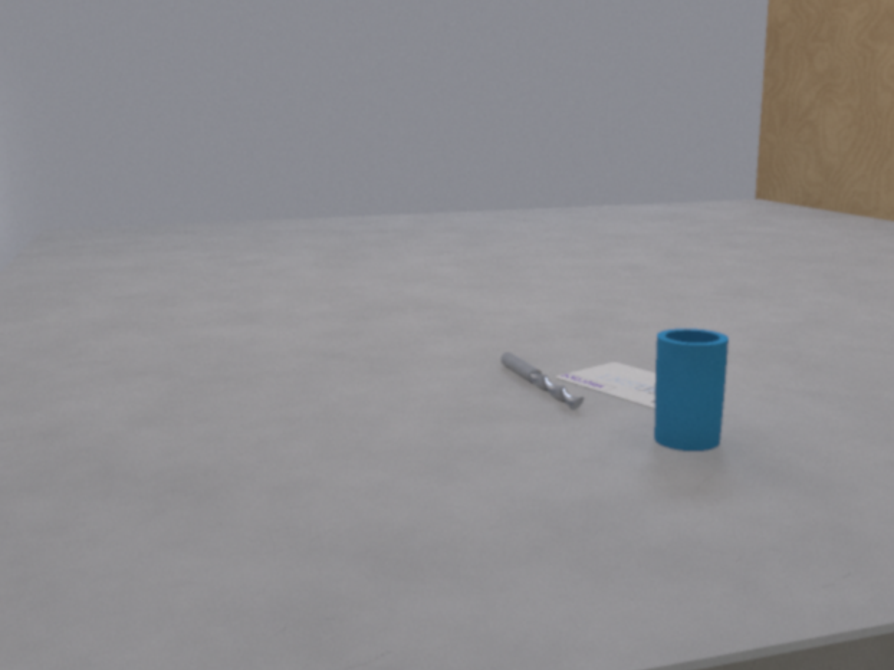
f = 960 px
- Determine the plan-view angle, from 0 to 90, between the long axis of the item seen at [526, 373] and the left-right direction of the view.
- 71 degrees
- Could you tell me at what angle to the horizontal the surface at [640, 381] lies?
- 0 degrees
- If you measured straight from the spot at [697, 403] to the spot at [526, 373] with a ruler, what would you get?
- 5.5in
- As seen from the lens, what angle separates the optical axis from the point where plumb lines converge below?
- 76 degrees
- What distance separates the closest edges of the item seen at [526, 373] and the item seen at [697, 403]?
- 2.0in
